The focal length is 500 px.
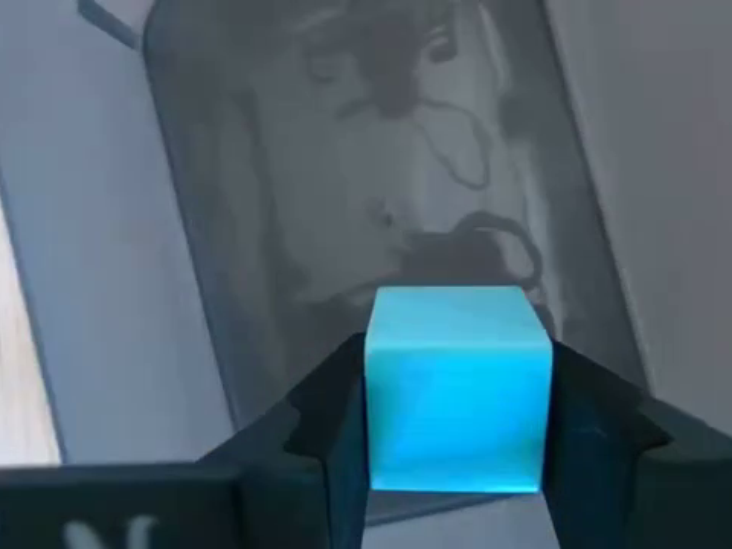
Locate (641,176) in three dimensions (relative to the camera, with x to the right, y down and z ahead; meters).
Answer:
(0.077, -0.028, 0.133)

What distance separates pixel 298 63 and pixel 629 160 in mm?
102

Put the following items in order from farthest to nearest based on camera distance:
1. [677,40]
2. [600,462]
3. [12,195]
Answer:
[677,40]
[12,195]
[600,462]

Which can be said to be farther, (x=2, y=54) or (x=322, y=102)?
(x=322, y=102)

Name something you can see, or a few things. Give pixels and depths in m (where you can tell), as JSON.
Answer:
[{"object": "teal block", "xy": [458, 389], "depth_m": 0.082}, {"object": "clear bin", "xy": [368, 197]}]

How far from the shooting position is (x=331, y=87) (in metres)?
0.150

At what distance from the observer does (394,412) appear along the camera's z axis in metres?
0.084

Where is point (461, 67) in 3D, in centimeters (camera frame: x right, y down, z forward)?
(2.8, -6.1, 14.2)

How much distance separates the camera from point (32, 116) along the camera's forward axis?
0.389 feet

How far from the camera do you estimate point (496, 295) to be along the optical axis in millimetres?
104

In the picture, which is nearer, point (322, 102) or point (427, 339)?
point (427, 339)

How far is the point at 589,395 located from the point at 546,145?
0.089m

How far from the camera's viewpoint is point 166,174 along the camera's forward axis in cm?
15.8

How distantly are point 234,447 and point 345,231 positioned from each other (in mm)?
95

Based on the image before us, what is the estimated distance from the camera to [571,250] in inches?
5.40

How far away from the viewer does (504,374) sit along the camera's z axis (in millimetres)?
80

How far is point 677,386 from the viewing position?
13.2cm

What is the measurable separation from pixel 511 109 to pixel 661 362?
0.274ft
